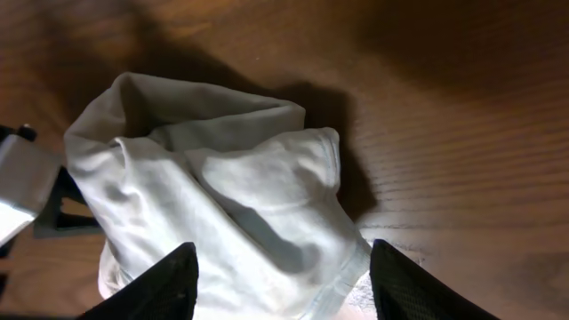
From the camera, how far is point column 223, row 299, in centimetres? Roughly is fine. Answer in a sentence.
From the lens, point column 223, row 299 is about 17 centimetres away.

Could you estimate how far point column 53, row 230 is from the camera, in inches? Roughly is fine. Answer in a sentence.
Seen from the camera, point column 53, row 230 lies at a depth of 9 inches.

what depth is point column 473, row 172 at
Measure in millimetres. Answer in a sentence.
Point column 473, row 172 appears at a camera distance of 164 millimetres.

